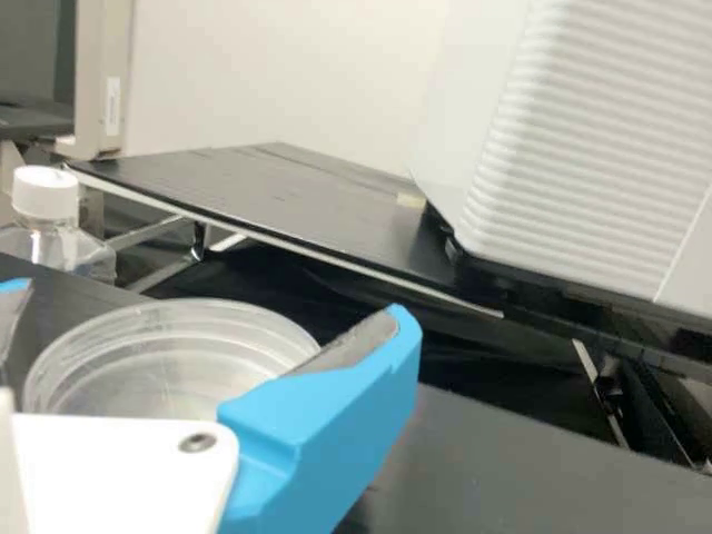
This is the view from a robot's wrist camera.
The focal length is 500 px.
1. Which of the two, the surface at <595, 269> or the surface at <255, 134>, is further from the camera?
the surface at <255, 134>
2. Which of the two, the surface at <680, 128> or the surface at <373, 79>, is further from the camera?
the surface at <373, 79>
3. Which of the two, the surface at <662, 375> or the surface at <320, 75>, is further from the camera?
the surface at <320, 75>
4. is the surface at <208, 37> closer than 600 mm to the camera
no
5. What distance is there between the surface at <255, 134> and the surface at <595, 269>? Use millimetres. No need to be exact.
approx. 975 mm
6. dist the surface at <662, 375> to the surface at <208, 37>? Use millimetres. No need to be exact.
approx. 1076 mm
